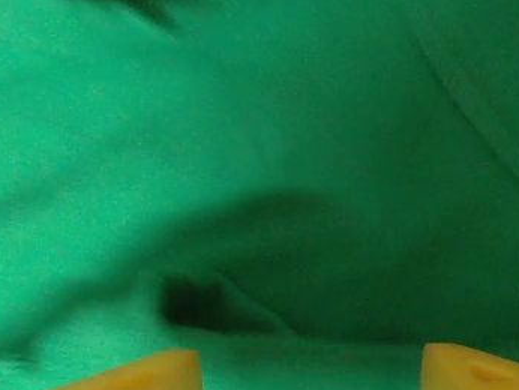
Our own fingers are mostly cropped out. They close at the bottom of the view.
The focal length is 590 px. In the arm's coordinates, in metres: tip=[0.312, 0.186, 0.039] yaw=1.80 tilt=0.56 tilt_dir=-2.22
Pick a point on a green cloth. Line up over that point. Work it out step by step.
Green cloth: at (302, 87)
Going straight down, the gripper lands at: (355, 332)
Gap right in the picture ~ -0.012 m
Gap up in the picture ~ 0.049 m
Picture right, in the arm's axes = (cos(yaw), sin(yaw)) = (cos(1.80), sin(1.80)) = (-0.227, 0.974)
Picture up, in the arm's axes = (-sin(yaw), cos(yaw)) = (-0.974, -0.227)
Move = gap right * picture right + gap up * picture up = -0.012 * (-0.227, 0.974) + 0.049 * (-0.974, -0.227) = (-0.045, -0.023) m
New position = tip + move = (0.312, 0.186) + (-0.045, -0.023) = (0.267, 0.163) m
Distance to move = sqrt((-0.045)**2 + (-0.023)**2) = 0.051 m
Lined up already (within 0.02 m)? 0.051 >= 0.02, so no
